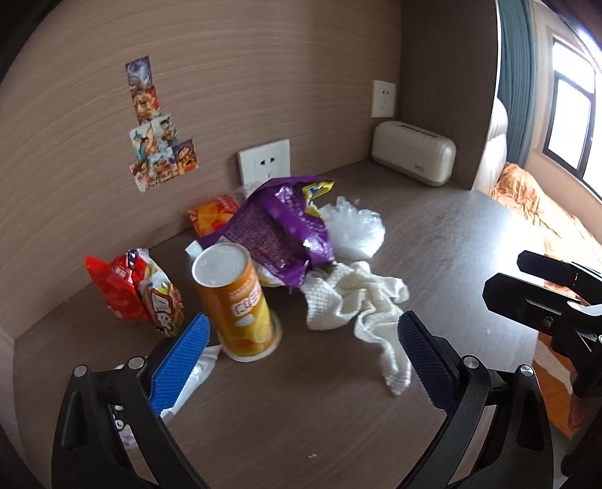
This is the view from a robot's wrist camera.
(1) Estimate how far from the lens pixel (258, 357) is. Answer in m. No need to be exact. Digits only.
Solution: 0.17
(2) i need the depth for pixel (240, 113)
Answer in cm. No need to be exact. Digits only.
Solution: 26
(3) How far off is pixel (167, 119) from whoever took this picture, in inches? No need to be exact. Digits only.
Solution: 8
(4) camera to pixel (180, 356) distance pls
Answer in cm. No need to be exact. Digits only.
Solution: 8
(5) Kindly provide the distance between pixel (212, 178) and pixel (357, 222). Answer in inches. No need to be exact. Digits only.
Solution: 8
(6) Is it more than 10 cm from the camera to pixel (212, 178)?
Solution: Yes.
